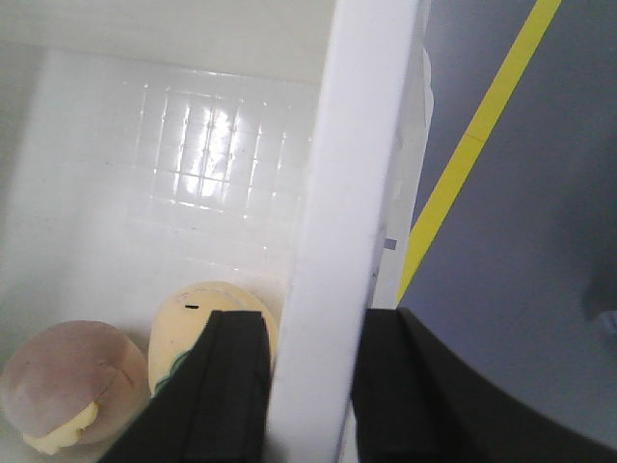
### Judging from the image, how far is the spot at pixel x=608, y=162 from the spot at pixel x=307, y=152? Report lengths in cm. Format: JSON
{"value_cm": 100}

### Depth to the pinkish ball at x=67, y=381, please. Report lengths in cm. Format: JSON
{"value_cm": 26}

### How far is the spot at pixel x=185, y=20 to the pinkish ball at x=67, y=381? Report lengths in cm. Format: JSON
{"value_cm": 21}

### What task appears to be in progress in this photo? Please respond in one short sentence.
The robot appears to be handling something at a pale bin.

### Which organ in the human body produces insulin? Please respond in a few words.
The pancreas

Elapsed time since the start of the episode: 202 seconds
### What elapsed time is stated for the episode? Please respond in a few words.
202 seconds

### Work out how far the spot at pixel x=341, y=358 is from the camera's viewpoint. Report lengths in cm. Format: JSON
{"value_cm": 9}

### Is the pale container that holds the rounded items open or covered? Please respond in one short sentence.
The container is open.

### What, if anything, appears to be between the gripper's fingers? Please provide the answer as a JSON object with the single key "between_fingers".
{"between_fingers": "a long, blurry white object or edge"}

